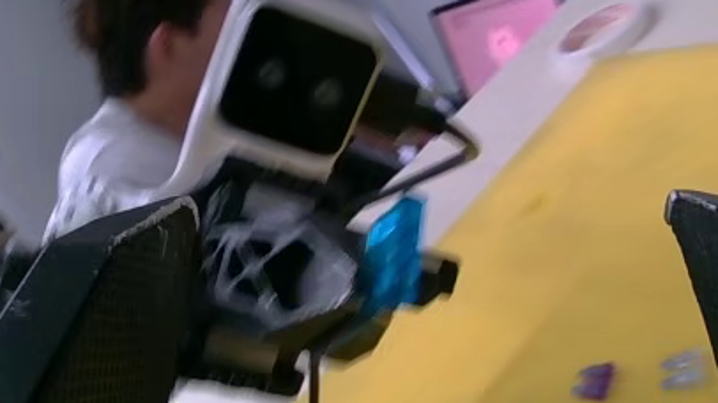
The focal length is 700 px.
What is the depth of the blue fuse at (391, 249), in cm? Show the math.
Real size ≈ 2.8 cm
Endpoints: (390, 310), (393, 206)
Apparent size = √((393 − 390)² + (310 − 206)²) = 104 px
Depth = focal length × real size / apparent size = 700 × 2.8 / 104 = 18.8 cm
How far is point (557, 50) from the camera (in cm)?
70.1
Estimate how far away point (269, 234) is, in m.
0.18
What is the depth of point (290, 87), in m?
0.20
